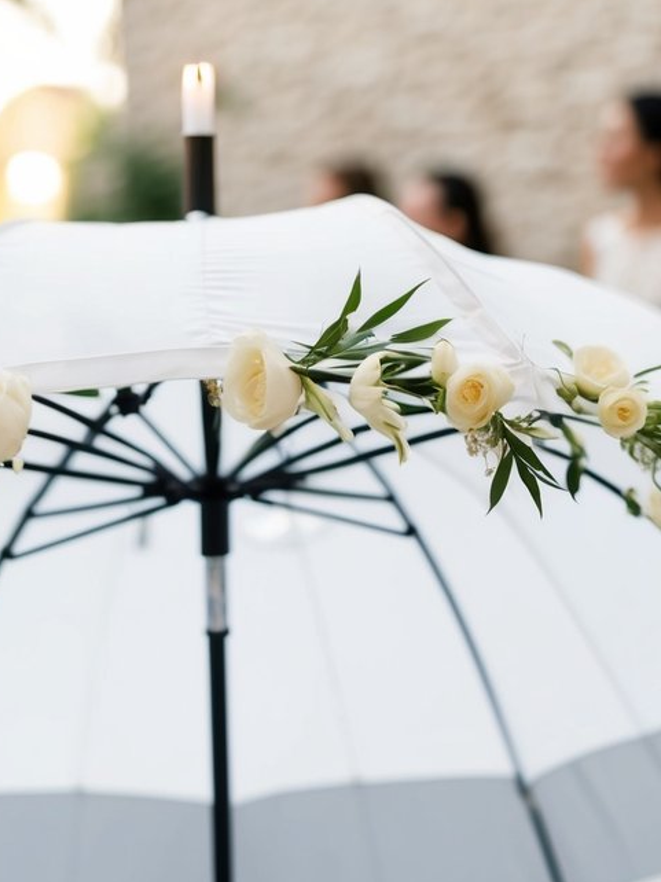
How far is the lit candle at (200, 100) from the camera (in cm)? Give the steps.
Edge pixels: (198, 62), (198, 137)
Physical size ≈ 7.2 cm
Size in pixels = 137 − 62 = 75 px
Focal length ≈ 1730 px
Depth = focal length × physical size ÷ size in pixels = 1730 × 7.2 ÷ 75 = 166.1 cm
